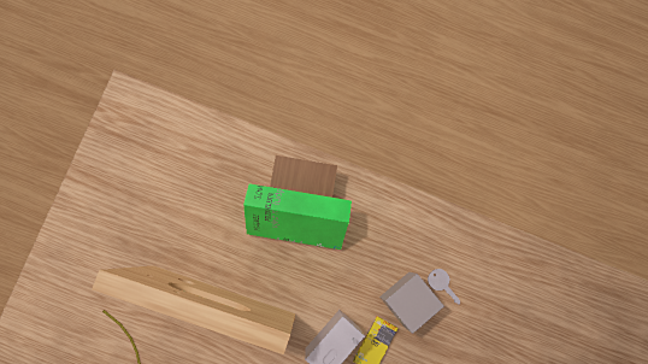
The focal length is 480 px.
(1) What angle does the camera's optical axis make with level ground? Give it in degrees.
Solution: approx. 81°
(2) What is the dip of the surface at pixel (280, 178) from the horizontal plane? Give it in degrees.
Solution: approx. 0°
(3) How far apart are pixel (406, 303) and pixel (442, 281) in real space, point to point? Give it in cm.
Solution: approx. 7.8cm
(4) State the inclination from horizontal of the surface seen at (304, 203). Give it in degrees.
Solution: approx. 25°
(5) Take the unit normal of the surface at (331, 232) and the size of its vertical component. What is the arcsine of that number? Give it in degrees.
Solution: approx. 25°
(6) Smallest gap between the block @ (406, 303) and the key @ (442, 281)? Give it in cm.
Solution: approx. 1.0cm
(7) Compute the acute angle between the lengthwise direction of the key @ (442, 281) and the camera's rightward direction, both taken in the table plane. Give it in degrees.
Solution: approx. 59°
